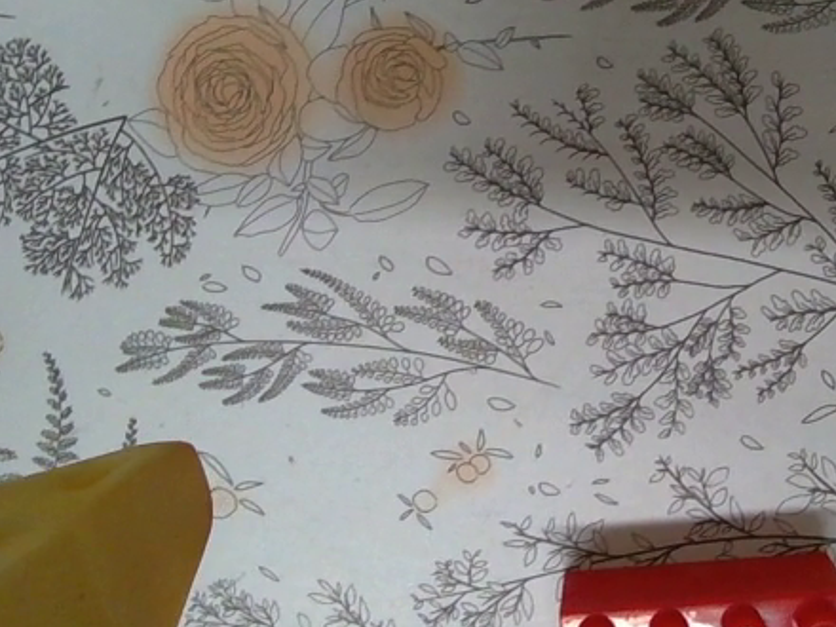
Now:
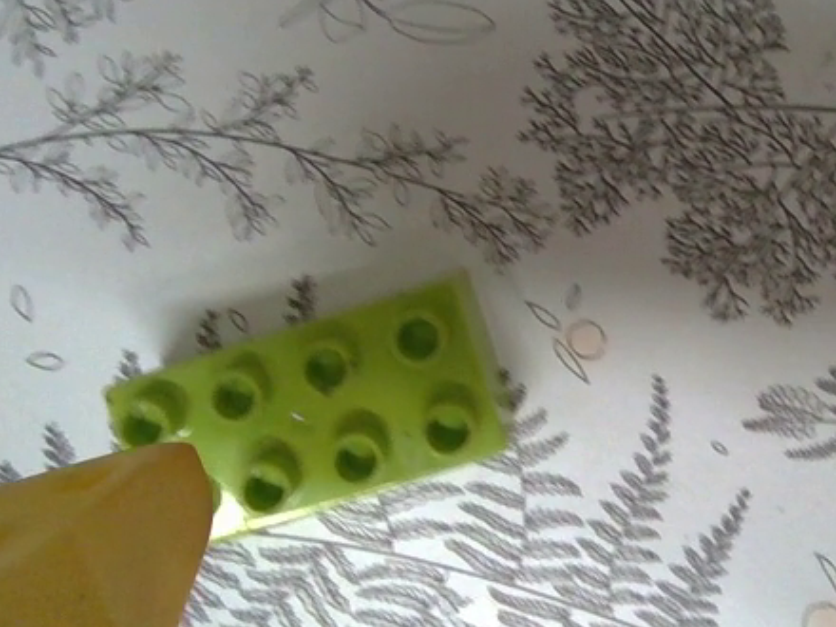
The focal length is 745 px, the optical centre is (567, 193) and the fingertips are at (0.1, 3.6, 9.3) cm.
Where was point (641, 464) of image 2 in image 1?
[53, 421]
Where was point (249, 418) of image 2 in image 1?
out of view
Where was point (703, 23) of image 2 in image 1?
[6, 88]
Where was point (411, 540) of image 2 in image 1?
out of view
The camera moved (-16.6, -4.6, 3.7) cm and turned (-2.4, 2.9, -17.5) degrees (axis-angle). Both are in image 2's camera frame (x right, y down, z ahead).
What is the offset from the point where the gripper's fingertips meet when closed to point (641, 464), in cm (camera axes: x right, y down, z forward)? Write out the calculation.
Same point in image 1: (53, 421)
Lens distortion: small
Corrected for the turn = (53, 421) rotated by (2.4, -2.9, 17.5) degrees = (-42, 221)
Parallax in x = -42 − 641 = -683 px
Pixels from centre = -42 − 567 = -609 px
Depth = (focal length × move right − pixels from centre × move ahead) ÷ parallax = (745 × (-16.6) − (-609) × 3.7) ÷ (-683) = (-12367 − (-2253.3)) ÷ (-683) = -10113.7 ÷ (-683) = 14.8 cm
Right of the camera = (x − centre x) × depth ÷ focal length = (641 − 567) × 14.8 ÷ 745 = 1.5 cm
Down from the camera = (y − centre y) × depth ÷ focal length = (464 − 193) × 14.8 ÷ 745 = 5.4 cm
From the fingertips = (right, down, depth) − fingertips = (1.5, 5.4, 14.8) − (0.1, 3.6, 9.3) = (1.4, 1.8, 5.5) cm
Between the fingers? no
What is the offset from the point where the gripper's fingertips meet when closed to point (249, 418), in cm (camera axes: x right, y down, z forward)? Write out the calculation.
Same point in image 1: out of view, so can't triangulate
Depth by eye ≈ 12.2 cm
Right of the camera = (x − centre x) × depth ÷ focal length = (249 − 567) × 12.2 ÷ 745 = -5.2 cm
Down from the camera = (y − centre y) × depth ÷ focal length = (418 − 193) × 12.2 ÷ 745 = 3.7 cm
From the fingertips = (right, down, depth) − fingertips = (-5.2, 3.7, 12.2) − (0.1, 3.6, 9.3) = (-5.3, 0.1, 2.9) cm
Between the fingers? no
